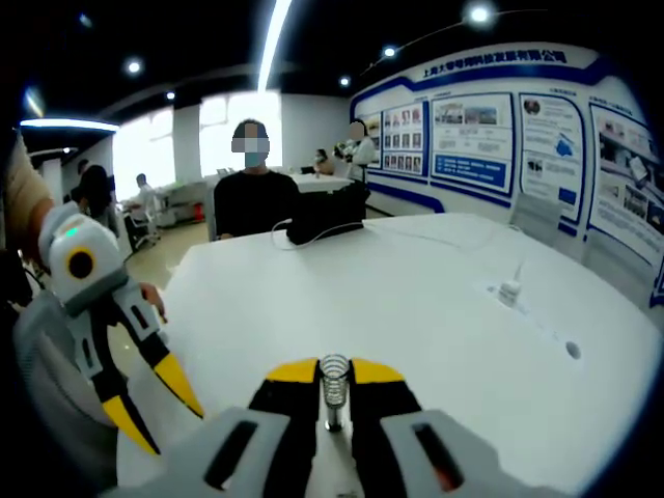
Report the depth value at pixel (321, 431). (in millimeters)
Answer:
~146 mm.
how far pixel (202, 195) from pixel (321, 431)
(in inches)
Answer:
~183.9 in.
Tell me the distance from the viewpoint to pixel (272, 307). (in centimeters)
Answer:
~31.1 cm.
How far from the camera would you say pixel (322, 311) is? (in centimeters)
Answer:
~30.4 cm.
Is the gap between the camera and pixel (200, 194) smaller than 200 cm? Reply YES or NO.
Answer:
NO.
